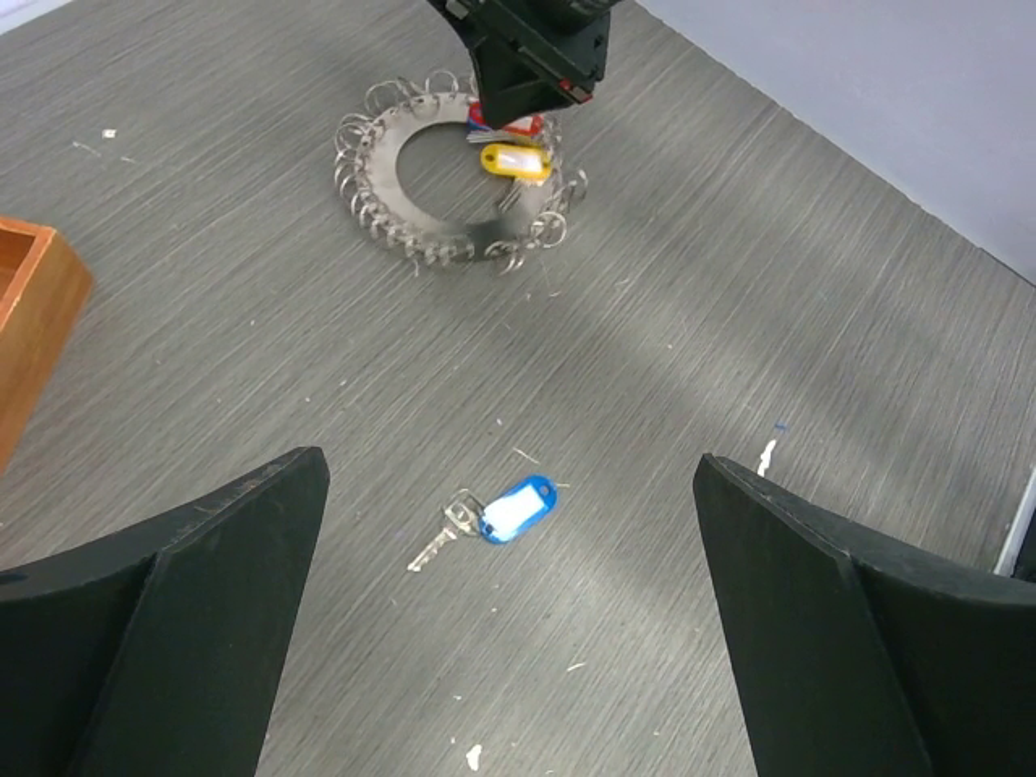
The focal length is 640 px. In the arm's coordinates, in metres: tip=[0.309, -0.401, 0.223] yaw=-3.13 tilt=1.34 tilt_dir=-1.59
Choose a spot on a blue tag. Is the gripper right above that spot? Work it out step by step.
Blue tag: pixel (515, 510)
Spot straight below the gripper: (447, 592)
Gap right in the image ≈ 0.034 m
Gap up in the image ≈ 0.043 m
Image right, in the arm's axes = (cos(yaw), sin(yaw)) = (cos(-3.13), sin(-3.13)) = (-1.000, -0.012)
Image up, in the arm's axes = (-sin(yaw), cos(yaw)) = (0.012, -1.000)
Move = gap right × image right + gap up × image up = 0.034 × (-1.000, -0.012) + 0.043 × (0.012, -1.000) = (-0.033, -0.043) m
Goal = tip + move = (0.309, -0.401) + (-0.033, -0.043) = (0.276, -0.444) m
Length of the move = √((-0.033)² + (-0.043)²) = 0.054 m
Lined up (within 0.02 m)? 0.054 ≥ 0.02, so no
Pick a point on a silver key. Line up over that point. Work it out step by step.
Silver key: pixel (462, 513)
Spot straight below the gripper: (447, 592)
Gap right in the image ≈ 0.005 m
Gap up in the image ≈ 0.040 m
Image right, in the arm's axes = (cos(yaw), sin(yaw)) = (cos(-3.13), sin(-3.13)) = (-1.000, -0.012)
Image up, in the arm's axes = (-sin(yaw), cos(yaw)) = (0.012, -1.000)
Move = gap right × image right + gap up × image up = 0.005 × (-1.000, -0.012) + 0.040 × (0.012, -1.000) = (-0.005, -0.040) m
Goal = tip + move = (0.309, -0.401) + (-0.005, -0.040) = (0.304, -0.441) m
Length of the move = √((-0.005)² + (-0.040)²) = 0.040 m
Already lined up (within 0.02 m)? 0.040 ≥ 0.02, so no
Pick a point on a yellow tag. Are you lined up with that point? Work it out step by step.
Yellow tag: pixel (526, 162)
Spot straight below the gripper: (447, 592)
Gap right in the image ≈ 0.035 m
Gap up in the image ≈ 0.277 m
Image right, in the arm's axes = (cos(yaw), sin(yaw)) = (cos(-3.13), sin(-3.13)) = (-1.000, -0.012)
Image up, in the arm's axes = (-sin(yaw), cos(yaw)) = (0.012, -1.000)
Move = gap right × image right + gap up × image up = 0.035 × (-1.000, -0.012) + 0.277 × (0.012, -1.000) = (-0.032, -0.277) m
Goal = tip + move = (0.309, -0.401) + (-0.032, -0.277) = (0.277, -0.678) m
Length of the move = √((-0.032)² + (-0.277)²) = 0.279 m
Lined up (within 0.02 m)? 0.279 ≥ 0.02, so no
